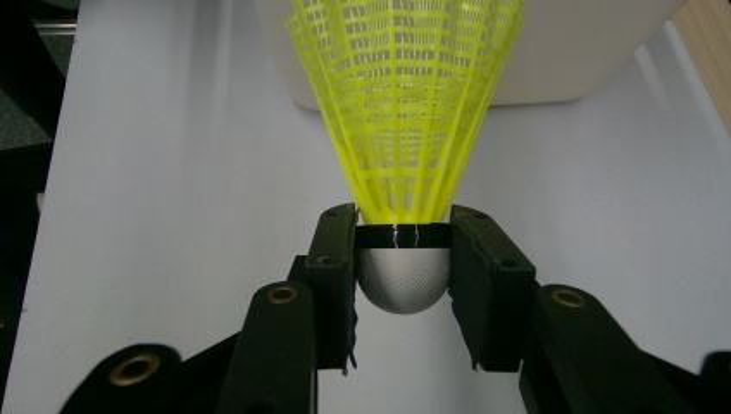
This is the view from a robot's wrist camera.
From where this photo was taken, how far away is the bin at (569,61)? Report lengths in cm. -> The camera is 23.8 cm from the bin at (569,61).
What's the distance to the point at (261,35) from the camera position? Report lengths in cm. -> It's 30.5 cm away.
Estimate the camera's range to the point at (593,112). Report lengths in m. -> It's about 0.295 m away.
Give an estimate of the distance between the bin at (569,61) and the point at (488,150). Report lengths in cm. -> Looks like 7.6 cm.
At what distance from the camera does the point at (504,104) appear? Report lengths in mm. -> I'd say 282 mm.
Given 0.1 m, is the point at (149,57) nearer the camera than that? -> No
